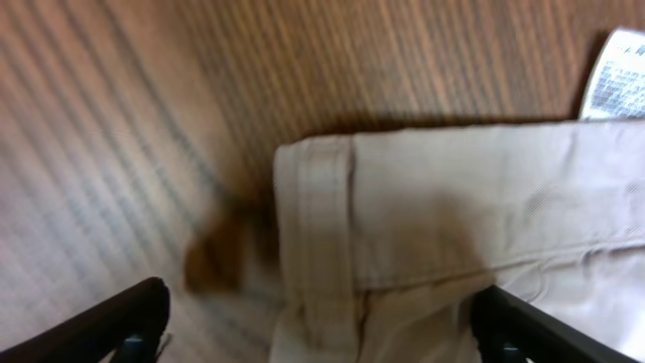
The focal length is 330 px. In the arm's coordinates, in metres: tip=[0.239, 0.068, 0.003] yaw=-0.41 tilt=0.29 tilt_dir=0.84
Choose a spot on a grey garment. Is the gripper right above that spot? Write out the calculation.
Grey garment: pixel (428, 215)
Spot straight below the gripper: (319, 292)
Error right in the image ≈ 0.035 m
Error up in the image ≈ 0.023 m
Image right, in the arm's axes = (cos(yaw), sin(yaw)) = (cos(-0.41), sin(-0.41)) = (0.917, -0.399)
Image up, in the arm's axes = (-sin(yaw), cos(yaw)) = (0.399, 0.917)
Move = error right · image right + error up · image up = 0.035 · (0.917, -0.399) + 0.023 · (0.399, 0.917) = (0.041, 0.007) m
Goal = tip + move = (0.239, 0.068) + (0.041, 0.007) = (0.280, 0.075) m
Length of the move = √(0.041² + 0.007²) = 0.042 m
Lined up (within 0.02 m)? 0.042 ≥ 0.02, so no
